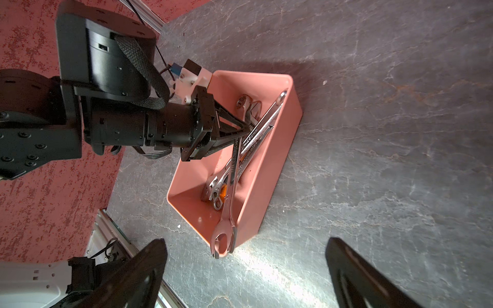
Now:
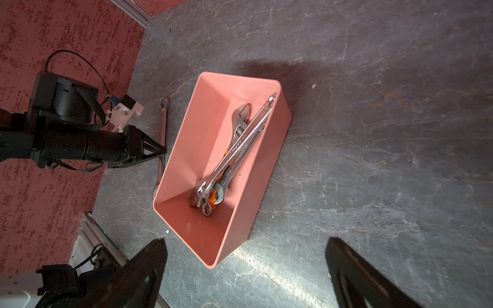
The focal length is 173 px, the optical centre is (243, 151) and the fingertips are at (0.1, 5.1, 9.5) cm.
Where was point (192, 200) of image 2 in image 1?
[203, 195]
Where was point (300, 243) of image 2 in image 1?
[311, 237]
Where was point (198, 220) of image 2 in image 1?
[209, 214]
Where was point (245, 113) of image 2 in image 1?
[256, 110]
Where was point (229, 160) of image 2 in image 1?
[240, 156]
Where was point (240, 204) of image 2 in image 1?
[250, 199]
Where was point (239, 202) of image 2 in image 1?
[249, 196]
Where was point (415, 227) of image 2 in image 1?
[431, 220]
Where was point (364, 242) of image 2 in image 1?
[377, 235]
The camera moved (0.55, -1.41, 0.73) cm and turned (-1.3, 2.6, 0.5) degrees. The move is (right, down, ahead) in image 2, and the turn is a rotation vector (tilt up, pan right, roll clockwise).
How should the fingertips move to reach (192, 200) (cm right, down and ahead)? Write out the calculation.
Match in image 1: (203, 195)
Lens distortion: small
Without the rotation = (203, 195) rotated by (1.3, -2.6, -0.5) degrees = (195, 192)
Disparity in y = 192 - 200 = -8 px, too small to triangulate
Depth ~ 32.8 cm
Right of the camera ~ -9.7 cm
Down from the camera ~ 8.7 cm
Offset = (right, down, depth) - fingertips = (-9.7, 8.7, 32.8) - (0.1, 5.1, 9.5) = (-9.8, 3.6, 23.3) cm
Is that point where the fingertips would close? no
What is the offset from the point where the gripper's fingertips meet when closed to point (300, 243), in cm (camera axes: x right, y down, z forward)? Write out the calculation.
Match in image 1: (311, 237)
Lens distortion: small, but non-square pixels can throw off triangulation
Depth ~ 24.2 cm
Right of the camera ~ 8.0 cm
Down from the camera ~ 12.0 cm
Offset = (right, down, depth) - fingertips = (8.0, 12.0, 24.2) - (0.1, 5.1, 9.5) = (7.9, 6.9, 14.7) cm
Is that point where the fingertips would close? no
